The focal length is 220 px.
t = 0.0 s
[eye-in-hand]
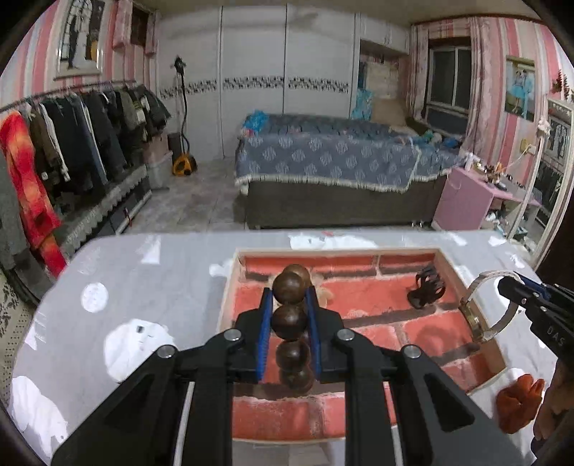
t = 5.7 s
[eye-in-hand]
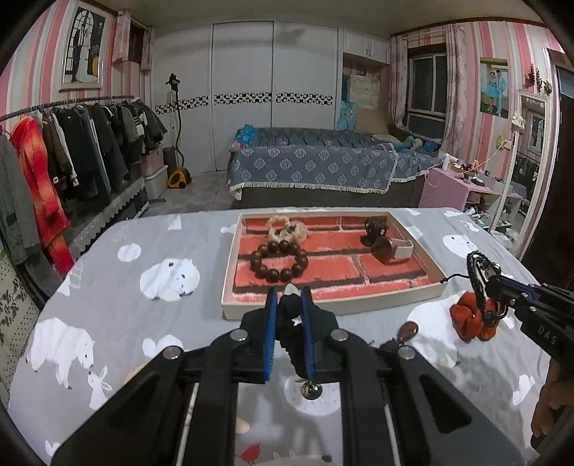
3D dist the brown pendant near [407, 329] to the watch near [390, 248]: 0.15 metres
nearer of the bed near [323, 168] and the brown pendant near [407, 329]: the brown pendant
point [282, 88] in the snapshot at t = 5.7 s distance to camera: 2.88 metres
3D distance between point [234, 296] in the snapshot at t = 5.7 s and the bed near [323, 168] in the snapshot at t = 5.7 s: 1.43 metres
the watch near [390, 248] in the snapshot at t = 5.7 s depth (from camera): 0.35 metres
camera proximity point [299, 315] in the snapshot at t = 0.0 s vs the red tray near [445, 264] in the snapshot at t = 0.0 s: point [299, 315] in the snapshot at t = 0.0 s
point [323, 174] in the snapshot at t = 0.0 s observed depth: 1.42 metres
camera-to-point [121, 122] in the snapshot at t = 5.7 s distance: 1.36 metres
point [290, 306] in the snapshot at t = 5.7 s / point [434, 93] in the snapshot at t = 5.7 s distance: 3.64 metres
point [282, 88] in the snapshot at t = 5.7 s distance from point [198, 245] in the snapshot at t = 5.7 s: 3.38 metres
